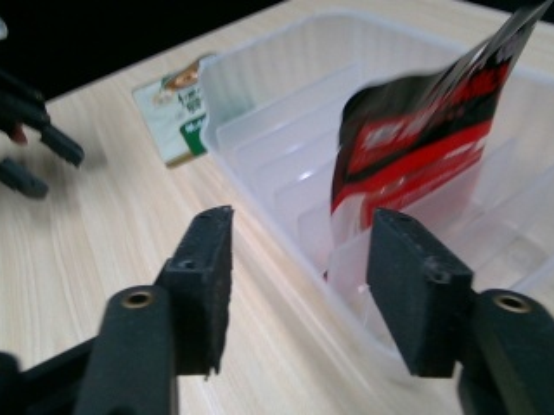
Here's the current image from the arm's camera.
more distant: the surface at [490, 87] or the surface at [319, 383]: the surface at [319, 383]
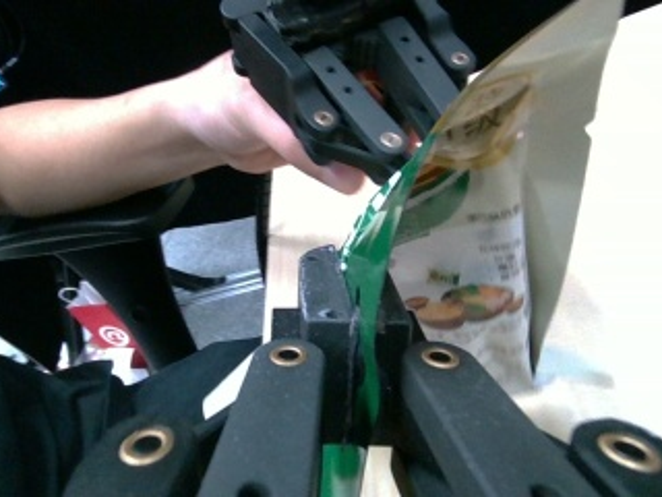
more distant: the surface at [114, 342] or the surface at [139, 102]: the surface at [114, 342]
